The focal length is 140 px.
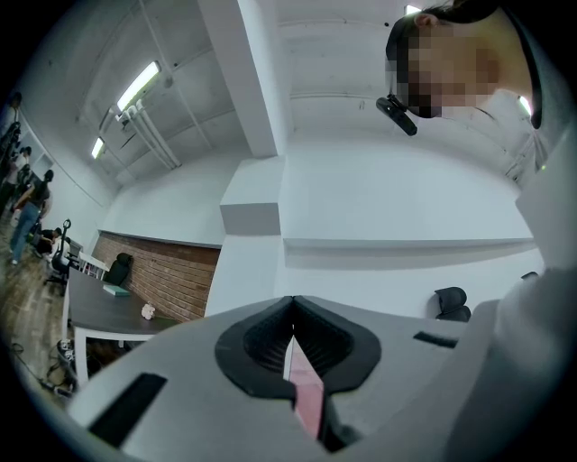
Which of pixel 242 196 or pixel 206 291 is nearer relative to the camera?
pixel 242 196

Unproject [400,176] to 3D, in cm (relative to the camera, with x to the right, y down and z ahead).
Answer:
(98.9, -46.9, 97.2)

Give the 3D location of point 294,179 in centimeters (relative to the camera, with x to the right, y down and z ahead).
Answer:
(3.9, -42.2, 111.0)

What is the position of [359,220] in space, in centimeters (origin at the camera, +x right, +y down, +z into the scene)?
(45.1, -5.4, 82.7)

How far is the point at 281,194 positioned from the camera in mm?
824

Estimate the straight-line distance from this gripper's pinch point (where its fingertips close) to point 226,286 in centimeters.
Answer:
77.2

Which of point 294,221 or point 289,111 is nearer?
point 294,221

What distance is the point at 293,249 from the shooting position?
3.169 feet

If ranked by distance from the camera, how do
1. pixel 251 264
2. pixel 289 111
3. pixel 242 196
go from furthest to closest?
pixel 289 111, pixel 242 196, pixel 251 264

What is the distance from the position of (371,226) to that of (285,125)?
1275 millimetres

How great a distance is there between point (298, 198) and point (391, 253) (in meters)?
0.780

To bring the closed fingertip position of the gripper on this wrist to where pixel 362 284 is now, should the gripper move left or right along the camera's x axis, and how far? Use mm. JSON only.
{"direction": "right", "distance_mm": 456}

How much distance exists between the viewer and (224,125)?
160.1cm

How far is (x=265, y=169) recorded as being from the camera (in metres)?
0.955

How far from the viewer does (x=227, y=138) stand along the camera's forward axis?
69.83 inches

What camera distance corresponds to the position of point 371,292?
2.405ft

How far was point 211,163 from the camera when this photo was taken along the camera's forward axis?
64.21 inches

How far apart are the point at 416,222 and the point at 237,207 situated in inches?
48.10

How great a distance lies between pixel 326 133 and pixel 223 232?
5.490 ft

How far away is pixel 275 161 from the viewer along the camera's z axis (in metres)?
0.986

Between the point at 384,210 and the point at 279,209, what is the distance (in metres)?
0.723

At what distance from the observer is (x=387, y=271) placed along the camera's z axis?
774 millimetres

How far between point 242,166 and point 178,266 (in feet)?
3.669

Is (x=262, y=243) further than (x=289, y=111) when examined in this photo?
No

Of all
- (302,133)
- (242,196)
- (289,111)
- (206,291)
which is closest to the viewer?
(242,196)

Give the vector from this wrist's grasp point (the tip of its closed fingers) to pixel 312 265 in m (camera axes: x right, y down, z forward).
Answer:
(0.144, 0.194, 0.779)

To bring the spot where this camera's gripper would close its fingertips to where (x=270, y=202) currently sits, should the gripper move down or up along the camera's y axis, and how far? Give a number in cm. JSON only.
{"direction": "up", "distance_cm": 20.5}
